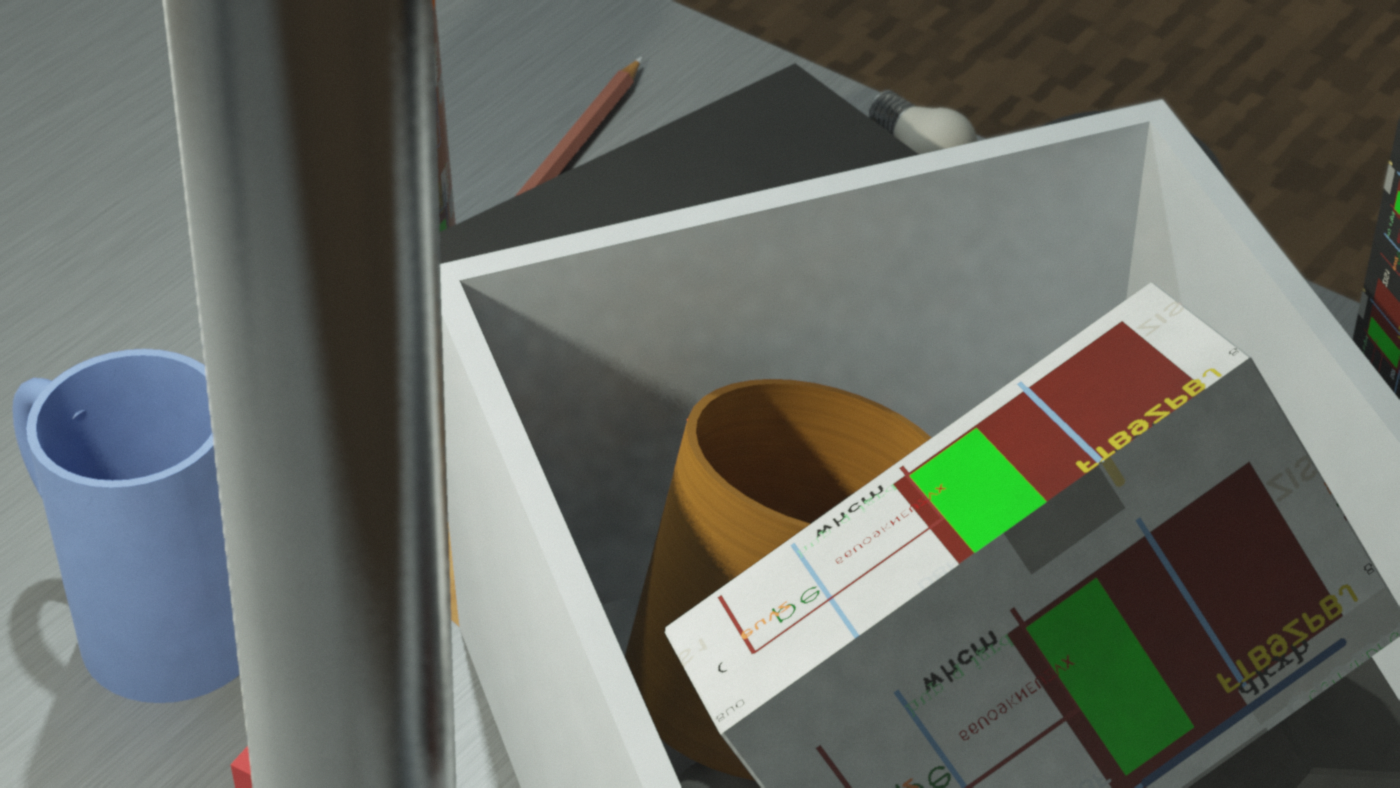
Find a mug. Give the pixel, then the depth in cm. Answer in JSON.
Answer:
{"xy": [137, 529], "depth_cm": 89.4}

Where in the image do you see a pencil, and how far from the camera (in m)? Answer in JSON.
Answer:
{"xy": [583, 127], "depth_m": 1.178}

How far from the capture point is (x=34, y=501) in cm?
102.7

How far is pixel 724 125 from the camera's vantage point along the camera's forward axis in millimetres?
1115

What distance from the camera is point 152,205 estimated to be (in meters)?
1.156

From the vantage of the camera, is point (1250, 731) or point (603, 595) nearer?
point (1250, 731)

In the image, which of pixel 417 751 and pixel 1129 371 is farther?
pixel 1129 371

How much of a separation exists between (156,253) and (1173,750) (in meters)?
0.577

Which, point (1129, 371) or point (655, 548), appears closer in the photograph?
point (1129, 371)

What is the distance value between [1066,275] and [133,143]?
17.71 inches

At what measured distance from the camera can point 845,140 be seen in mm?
1107

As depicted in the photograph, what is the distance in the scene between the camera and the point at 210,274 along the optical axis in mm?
453

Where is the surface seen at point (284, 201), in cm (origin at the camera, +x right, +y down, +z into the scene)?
(-6.6, -3.1, 43.3)

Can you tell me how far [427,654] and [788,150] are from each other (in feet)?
1.984

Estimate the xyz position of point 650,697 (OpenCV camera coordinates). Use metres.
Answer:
(-0.016, 0.099, 0.885)

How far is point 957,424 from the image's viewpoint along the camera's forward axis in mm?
718

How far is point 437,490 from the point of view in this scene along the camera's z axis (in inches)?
19.67

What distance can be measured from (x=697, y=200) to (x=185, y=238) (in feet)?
0.733

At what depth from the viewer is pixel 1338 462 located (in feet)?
2.757
